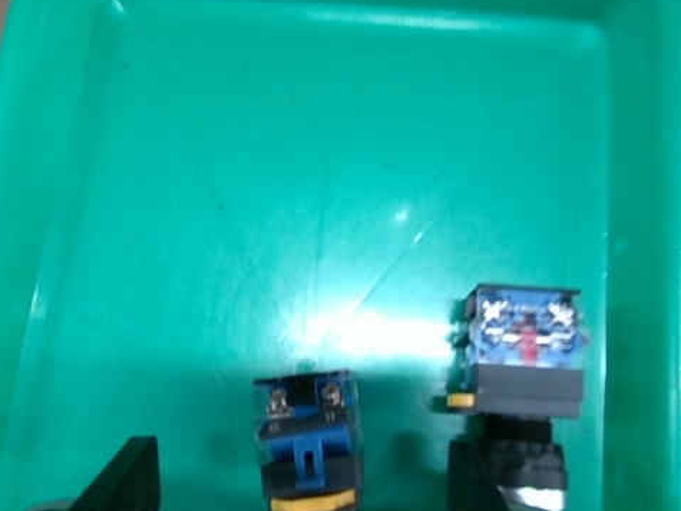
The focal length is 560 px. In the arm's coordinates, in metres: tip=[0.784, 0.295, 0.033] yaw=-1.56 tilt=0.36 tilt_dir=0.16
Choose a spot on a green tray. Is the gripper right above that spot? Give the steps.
Green tray: pixel (270, 134)
Spot straight below the gripper: (308, 459)
Error right in the picture: about -0.019 m
Error up in the picture: about 0.118 m
Picture right, in the arm's axes = (cos(yaw), sin(yaw)) = (cos(-1.56), sin(-1.56)) = (0.011, -1.000)
Picture up, in the arm's axes = (-sin(yaw), cos(yaw)) = (1.000, 0.011)
Move = error right * picture right + error up * picture up = -0.019 * (0.011, -1.000) + 0.118 * (1.000, 0.011) = (0.118, 0.020) m
Target = tip + move = (0.784, 0.295) + (0.118, 0.020) = (0.902, 0.315) m
Length of the move = sqrt(0.118^2 + 0.020^2) = 0.120 m
Lined up (within 0.02 m)? 0.120 >= 0.02, so no
